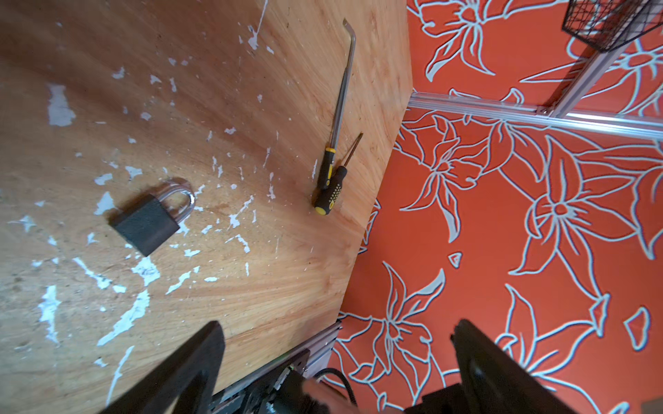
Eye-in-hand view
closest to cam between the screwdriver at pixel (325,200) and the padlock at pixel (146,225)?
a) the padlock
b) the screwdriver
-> a
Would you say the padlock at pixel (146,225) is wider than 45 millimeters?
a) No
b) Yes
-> a
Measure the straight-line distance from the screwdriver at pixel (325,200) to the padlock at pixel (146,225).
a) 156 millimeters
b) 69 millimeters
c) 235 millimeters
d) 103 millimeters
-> c
